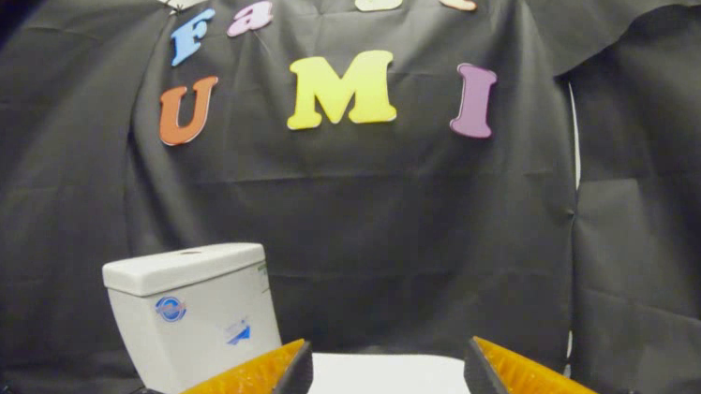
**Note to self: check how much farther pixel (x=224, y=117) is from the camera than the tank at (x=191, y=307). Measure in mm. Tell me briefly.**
Depth-wise, pixel (x=224, y=117) exceeds the tank at (x=191, y=307) by 675 mm.

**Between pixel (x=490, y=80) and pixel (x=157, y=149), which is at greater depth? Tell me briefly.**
For pixel (x=490, y=80) versus pixel (x=157, y=149), the deeper object is pixel (x=157, y=149).

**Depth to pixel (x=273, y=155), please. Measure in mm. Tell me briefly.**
The z-distance from the camera to pixel (x=273, y=155) is 1073 mm.

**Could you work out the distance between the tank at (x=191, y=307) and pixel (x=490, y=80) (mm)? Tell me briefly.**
From the tank at (x=191, y=307) to pixel (x=490, y=80) it is 1138 mm.

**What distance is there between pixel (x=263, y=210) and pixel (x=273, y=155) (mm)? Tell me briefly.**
A string stretched from pixel (x=263, y=210) to pixel (x=273, y=155) would measure 229 mm.

